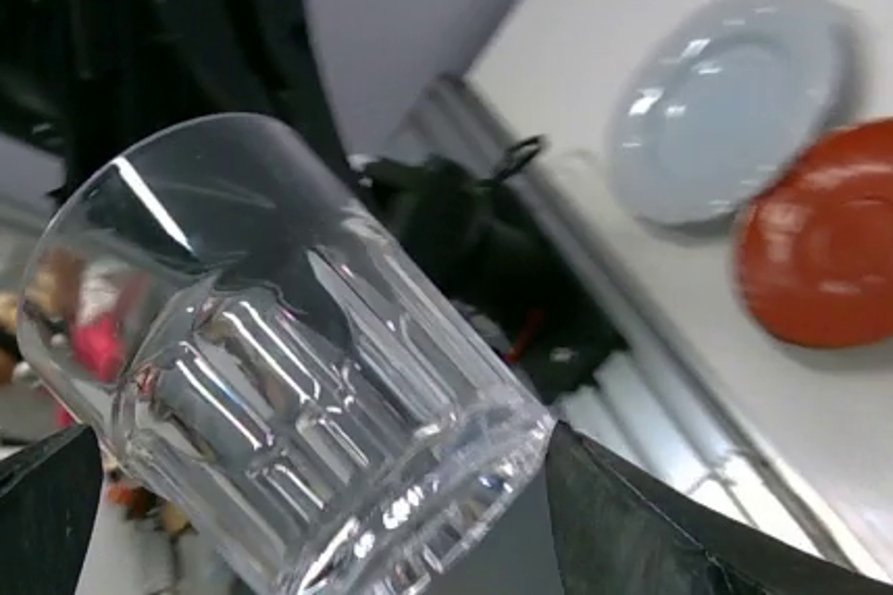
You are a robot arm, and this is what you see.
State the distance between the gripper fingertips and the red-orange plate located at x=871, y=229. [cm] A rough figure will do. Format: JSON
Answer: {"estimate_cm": 35}
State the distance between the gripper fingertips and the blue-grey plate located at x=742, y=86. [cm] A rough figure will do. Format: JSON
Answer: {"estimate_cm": 44}
